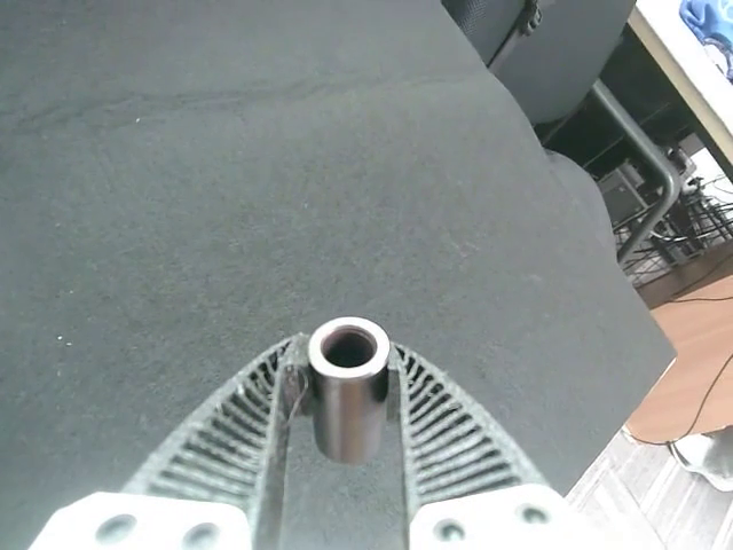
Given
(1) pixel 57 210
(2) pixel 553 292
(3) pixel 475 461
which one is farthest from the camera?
(2) pixel 553 292

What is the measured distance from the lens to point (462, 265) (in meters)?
0.350

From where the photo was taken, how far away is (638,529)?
1364 mm

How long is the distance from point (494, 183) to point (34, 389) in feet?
1.090

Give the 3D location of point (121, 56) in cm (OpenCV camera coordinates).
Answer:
(-13.9, -11.8, 28.0)

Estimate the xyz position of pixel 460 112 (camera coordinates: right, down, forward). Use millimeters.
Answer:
(69, -137, 435)

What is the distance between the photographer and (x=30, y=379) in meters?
0.195

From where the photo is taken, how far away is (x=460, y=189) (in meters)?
0.387

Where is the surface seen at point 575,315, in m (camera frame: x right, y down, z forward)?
(0.147, 0.030, 0.387)

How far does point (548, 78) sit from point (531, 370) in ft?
2.293

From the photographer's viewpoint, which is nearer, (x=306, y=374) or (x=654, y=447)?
(x=306, y=374)

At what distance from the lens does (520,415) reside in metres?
0.318

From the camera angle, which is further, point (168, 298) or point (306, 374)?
point (168, 298)

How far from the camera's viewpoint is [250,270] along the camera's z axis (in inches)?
10.38

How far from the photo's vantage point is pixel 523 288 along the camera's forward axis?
37.2 centimetres

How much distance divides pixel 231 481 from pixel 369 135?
303 millimetres

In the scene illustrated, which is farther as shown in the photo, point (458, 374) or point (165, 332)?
point (458, 374)

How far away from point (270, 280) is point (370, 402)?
15.5 cm

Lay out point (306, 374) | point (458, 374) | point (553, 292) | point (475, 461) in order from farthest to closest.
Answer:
point (553, 292) > point (458, 374) > point (306, 374) > point (475, 461)

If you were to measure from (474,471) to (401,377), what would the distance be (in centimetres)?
3.1

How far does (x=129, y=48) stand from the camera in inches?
11.23

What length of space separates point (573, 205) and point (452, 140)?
0.434 feet

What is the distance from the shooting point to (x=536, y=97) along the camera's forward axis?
924 millimetres
